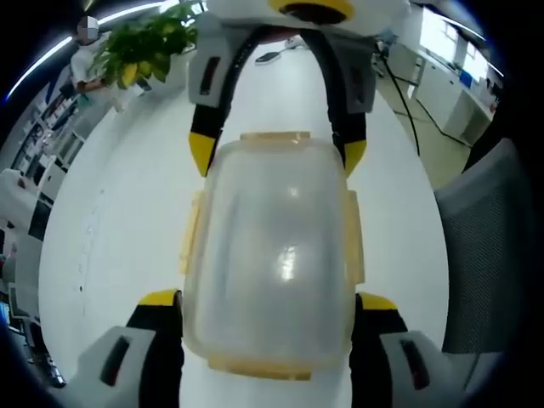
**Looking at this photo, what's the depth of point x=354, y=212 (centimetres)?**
Approximately 12.1 cm

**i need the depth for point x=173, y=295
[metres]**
Approximately 0.091 m

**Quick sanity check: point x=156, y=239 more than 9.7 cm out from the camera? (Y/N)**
Y

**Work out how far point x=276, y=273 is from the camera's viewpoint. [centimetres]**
Approximately 12.6 cm

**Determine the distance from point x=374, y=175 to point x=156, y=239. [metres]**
Approximately 0.293 m

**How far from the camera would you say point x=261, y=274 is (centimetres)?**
Approximately 12.6 cm

